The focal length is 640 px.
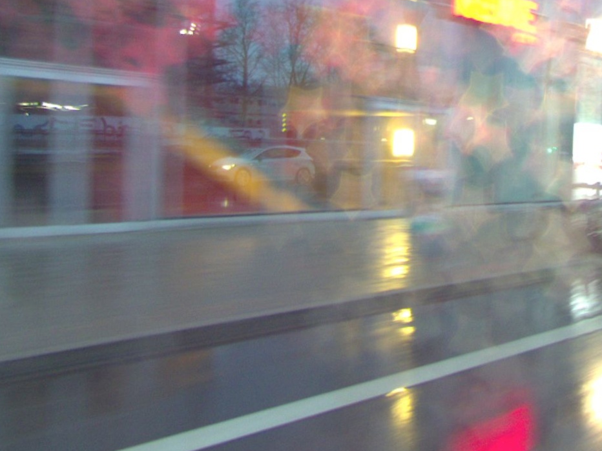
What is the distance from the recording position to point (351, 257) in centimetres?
880

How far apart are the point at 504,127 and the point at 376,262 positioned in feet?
27.4

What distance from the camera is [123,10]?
974cm

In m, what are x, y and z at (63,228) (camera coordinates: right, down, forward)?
(-3.44, 0.01, 9.69)

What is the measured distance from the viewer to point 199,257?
836cm

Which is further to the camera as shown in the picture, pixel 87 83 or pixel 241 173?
pixel 241 173

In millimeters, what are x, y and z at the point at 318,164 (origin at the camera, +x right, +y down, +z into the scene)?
(845, -2665, 28818)

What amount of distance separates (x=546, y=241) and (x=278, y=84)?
5505 mm

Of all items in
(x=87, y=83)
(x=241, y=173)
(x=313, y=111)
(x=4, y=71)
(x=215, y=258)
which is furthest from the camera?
(x=313, y=111)

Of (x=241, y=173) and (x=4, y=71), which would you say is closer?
(x=4, y=71)

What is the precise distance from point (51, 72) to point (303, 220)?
489cm

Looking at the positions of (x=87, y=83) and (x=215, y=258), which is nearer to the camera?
(x=215, y=258)

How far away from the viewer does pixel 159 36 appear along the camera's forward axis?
10050 mm

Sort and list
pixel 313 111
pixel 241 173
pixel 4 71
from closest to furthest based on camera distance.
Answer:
pixel 4 71
pixel 241 173
pixel 313 111

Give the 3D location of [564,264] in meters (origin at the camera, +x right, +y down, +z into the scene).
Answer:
(3.75, 0.54, 8.95)

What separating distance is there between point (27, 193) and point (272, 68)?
4.41 meters

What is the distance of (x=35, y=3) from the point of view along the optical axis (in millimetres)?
9070

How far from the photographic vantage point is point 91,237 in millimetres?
9721

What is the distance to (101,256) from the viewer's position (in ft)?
27.3

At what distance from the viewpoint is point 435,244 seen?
9.89 meters

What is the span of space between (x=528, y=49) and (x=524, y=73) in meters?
0.67

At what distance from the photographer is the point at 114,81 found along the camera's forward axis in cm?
980

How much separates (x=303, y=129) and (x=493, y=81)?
2214cm
